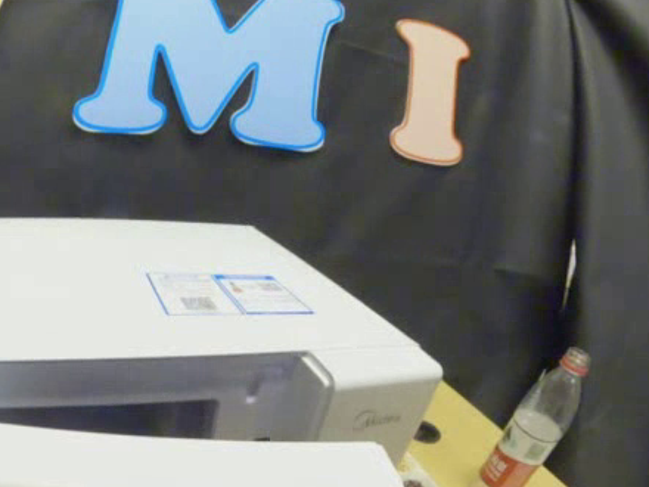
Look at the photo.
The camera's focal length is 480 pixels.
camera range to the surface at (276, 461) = 5 inches
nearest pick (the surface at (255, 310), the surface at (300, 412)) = the surface at (300, 412)
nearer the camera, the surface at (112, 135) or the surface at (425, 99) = the surface at (112, 135)
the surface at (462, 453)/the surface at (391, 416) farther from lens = the surface at (462, 453)
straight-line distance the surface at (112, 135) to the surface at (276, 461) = 21 inches
